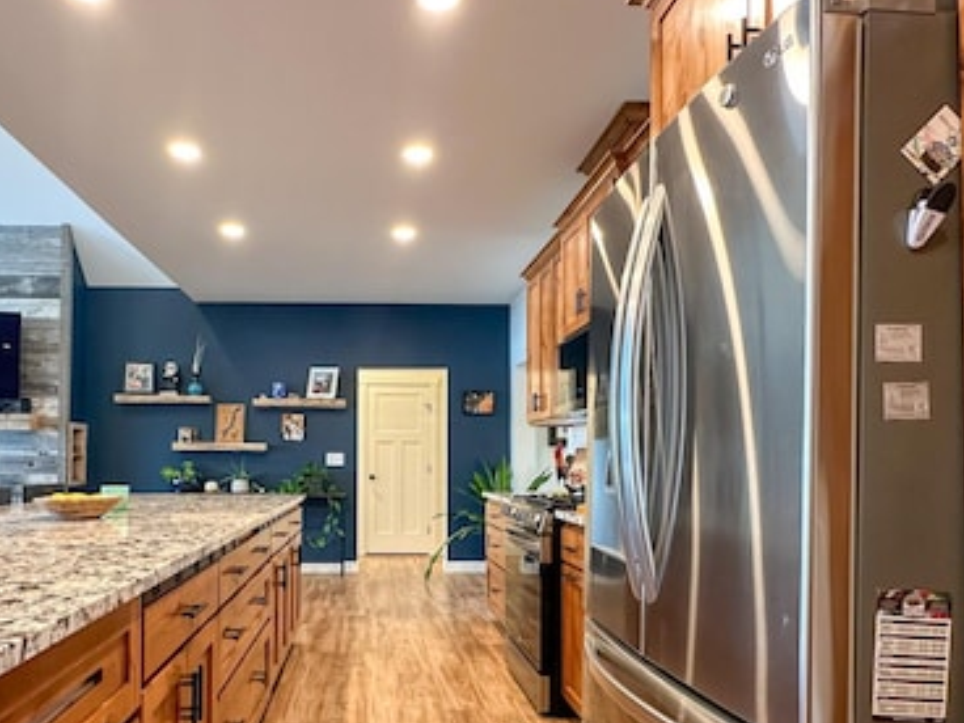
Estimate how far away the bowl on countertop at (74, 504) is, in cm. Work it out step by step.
Edges: (37, 500), (121, 500)
Real span ≈ 25.7 cm
Span in pixels = 121 − 37 = 84 px
Focal length ≈ 710 px
Distance = focal length × real span ÷ span in pixels = 710 × 25.7 ÷ 84 = 217.2 cm
